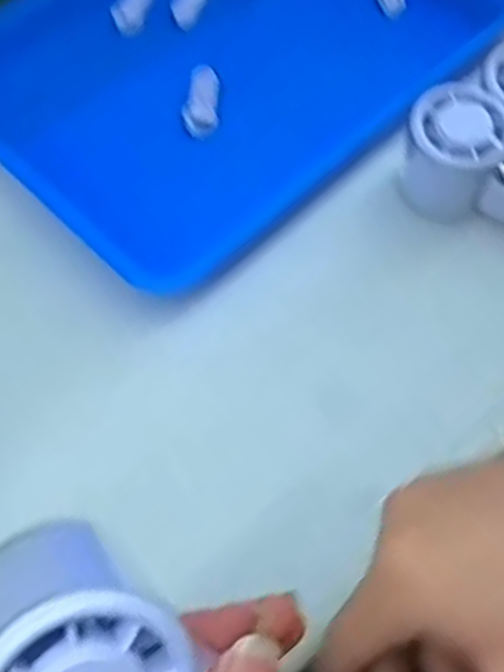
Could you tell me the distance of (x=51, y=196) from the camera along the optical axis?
0.493m

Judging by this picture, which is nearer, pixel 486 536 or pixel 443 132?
pixel 486 536

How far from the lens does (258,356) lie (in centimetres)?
48.3

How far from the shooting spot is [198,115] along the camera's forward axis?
1.771 feet

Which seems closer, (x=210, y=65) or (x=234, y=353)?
(x=234, y=353)

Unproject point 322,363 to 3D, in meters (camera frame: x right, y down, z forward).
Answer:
(0.039, 0.015, 0.472)

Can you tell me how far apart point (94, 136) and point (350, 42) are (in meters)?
0.196

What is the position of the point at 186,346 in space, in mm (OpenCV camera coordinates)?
(-38, 6, 503)

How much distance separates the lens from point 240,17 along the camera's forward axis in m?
0.594

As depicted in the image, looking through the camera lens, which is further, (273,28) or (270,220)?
(273,28)

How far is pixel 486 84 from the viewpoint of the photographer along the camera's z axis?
484 millimetres

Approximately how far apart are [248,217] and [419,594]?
30.0cm

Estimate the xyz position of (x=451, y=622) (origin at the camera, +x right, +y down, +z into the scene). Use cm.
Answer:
(6.0, 8.5, 25.6)

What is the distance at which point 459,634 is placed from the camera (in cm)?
25.5

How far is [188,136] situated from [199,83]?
0.040 meters

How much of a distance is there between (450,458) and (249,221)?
0.606ft

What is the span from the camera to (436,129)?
466 millimetres

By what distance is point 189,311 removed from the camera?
1.656 ft

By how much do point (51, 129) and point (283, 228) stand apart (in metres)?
0.163

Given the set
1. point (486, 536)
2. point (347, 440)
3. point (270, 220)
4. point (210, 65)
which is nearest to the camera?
point (486, 536)

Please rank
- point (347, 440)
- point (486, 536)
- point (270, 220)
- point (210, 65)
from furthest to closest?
point (210, 65), point (270, 220), point (347, 440), point (486, 536)

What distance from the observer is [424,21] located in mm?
585

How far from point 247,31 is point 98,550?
43.1 centimetres
